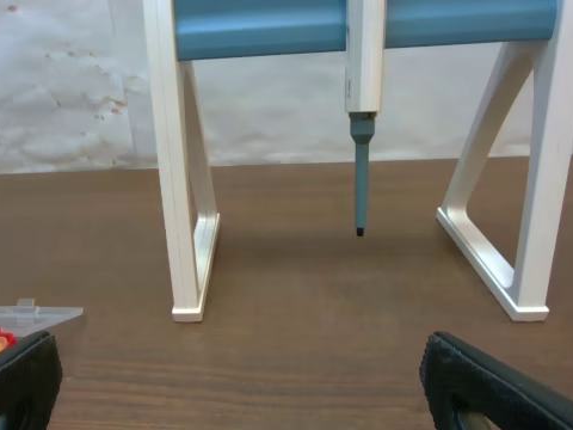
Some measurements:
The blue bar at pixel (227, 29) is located 0.243 meters from the end effector's fingertips.
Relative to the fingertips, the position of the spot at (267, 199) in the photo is higher.
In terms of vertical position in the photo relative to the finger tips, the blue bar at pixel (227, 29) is further up.
